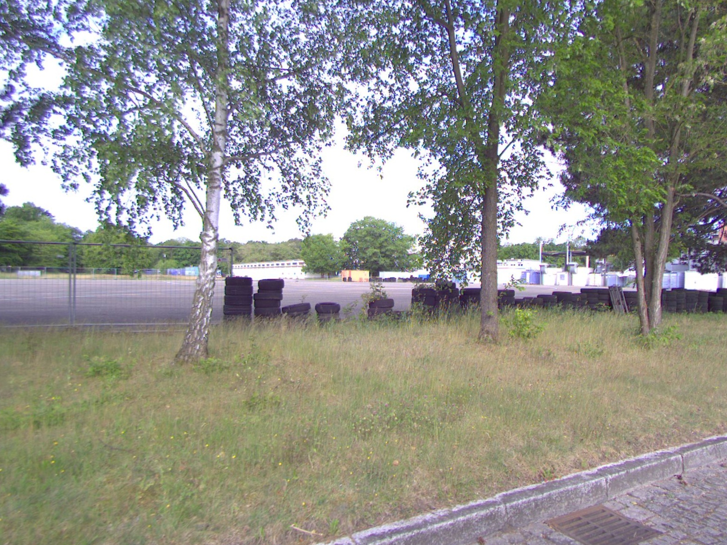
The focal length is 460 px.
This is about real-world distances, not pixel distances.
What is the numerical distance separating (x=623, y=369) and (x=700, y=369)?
3.61 feet

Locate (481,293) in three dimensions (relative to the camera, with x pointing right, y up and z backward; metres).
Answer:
(2.06, -0.35, -7.99)

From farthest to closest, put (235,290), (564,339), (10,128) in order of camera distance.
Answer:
1. (235,290)
2. (564,339)
3. (10,128)

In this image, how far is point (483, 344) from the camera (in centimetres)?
770

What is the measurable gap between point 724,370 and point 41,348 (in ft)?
31.3

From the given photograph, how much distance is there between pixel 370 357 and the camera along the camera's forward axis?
6.42 meters

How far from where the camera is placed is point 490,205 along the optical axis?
26.1ft

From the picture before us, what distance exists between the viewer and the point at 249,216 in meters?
7.97

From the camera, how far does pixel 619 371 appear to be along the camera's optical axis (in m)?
5.94

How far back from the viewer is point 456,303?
37.3 feet

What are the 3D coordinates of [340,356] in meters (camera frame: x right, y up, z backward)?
(-0.32, -1.14, -6.53)

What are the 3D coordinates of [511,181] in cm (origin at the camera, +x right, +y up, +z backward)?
(276, 162, -856)

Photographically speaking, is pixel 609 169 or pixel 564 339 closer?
pixel 609 169

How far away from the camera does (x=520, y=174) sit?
856 cm

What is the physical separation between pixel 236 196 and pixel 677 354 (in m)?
7.73

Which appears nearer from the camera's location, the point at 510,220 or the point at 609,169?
the point at 609,169

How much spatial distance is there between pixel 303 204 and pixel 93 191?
3.47 metres

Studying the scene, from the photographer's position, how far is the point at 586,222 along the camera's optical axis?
10200 mm

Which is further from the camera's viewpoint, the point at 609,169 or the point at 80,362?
the point at 609,169

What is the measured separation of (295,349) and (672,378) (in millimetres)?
5021

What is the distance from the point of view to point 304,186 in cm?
878

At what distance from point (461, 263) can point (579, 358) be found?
201 inches

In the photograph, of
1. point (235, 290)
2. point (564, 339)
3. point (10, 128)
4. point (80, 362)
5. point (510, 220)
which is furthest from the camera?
point (235, 290)
